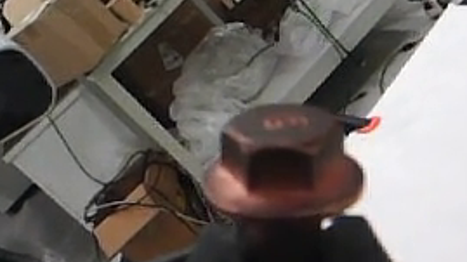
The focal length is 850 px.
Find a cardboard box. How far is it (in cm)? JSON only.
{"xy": [72, 30], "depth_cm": 251.1}
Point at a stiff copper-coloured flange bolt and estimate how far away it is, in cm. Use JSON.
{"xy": [283, 174], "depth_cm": 10.1}
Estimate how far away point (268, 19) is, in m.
2.919
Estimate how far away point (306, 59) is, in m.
2.821
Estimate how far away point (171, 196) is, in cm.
287.2
